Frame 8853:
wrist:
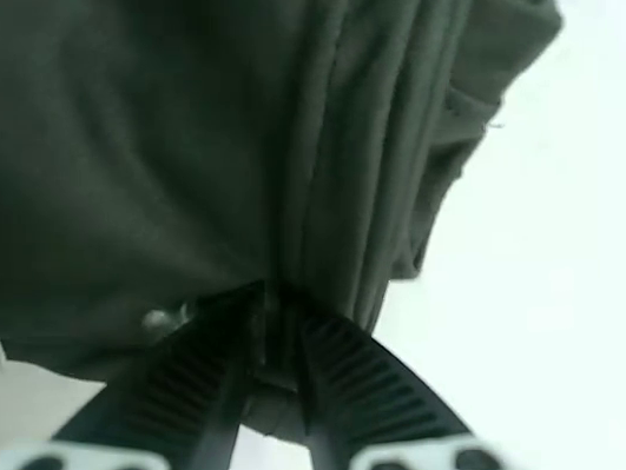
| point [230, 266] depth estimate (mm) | 121 |
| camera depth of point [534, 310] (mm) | 126 |
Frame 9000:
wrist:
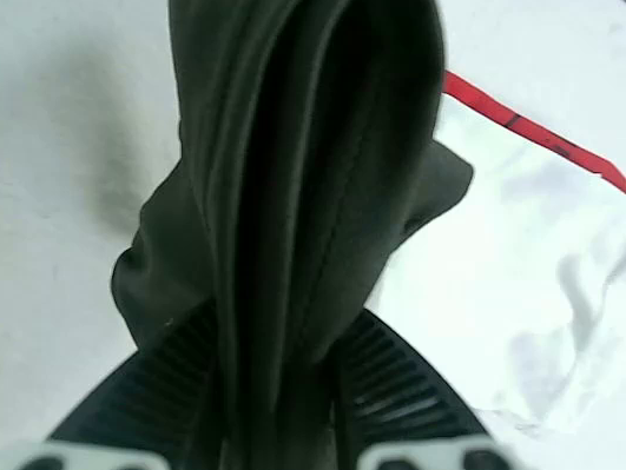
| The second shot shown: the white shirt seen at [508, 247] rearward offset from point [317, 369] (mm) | 223 |
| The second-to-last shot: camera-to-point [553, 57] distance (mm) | 109 |
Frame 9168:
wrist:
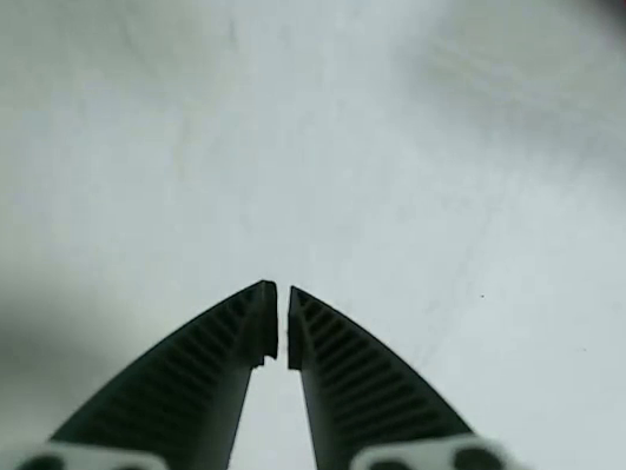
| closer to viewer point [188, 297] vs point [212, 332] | point [212, 332] |
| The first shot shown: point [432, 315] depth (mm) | 127 |
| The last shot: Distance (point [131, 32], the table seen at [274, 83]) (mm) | 55 |
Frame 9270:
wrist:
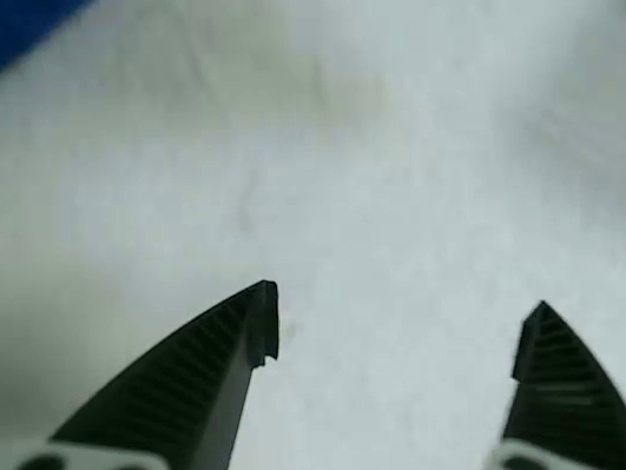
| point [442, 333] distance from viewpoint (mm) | 193 |
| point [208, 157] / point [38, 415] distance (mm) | 114 |
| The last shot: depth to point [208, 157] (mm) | 175 |
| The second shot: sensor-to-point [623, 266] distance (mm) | 357 |
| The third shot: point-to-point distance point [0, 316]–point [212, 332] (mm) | 152 |
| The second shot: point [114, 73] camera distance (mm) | 267 |
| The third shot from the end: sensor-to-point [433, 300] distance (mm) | 320 |
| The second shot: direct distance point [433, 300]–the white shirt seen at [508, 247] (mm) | 61 |
